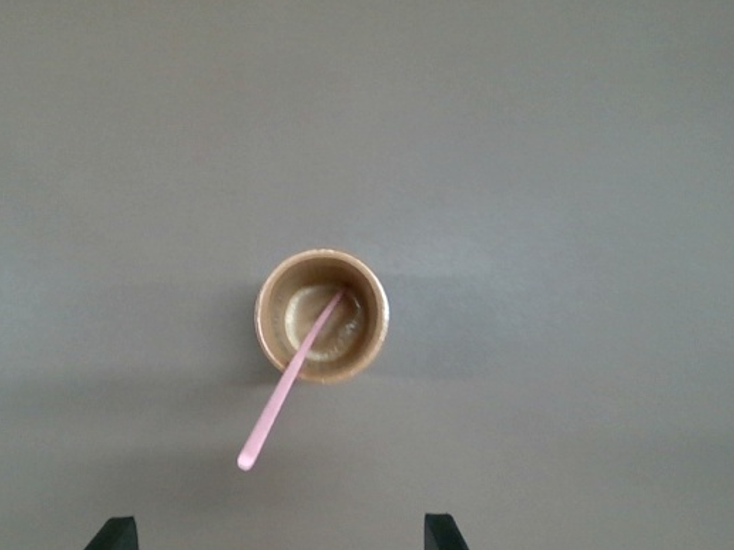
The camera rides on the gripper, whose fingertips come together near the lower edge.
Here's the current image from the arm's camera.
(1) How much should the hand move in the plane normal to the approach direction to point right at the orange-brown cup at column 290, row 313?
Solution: left by 0.7 centimetres, up by 4.3 centimetres
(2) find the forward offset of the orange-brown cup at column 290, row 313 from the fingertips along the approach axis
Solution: around 26.1 centimetres
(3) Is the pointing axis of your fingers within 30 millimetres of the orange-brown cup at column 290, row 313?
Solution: no
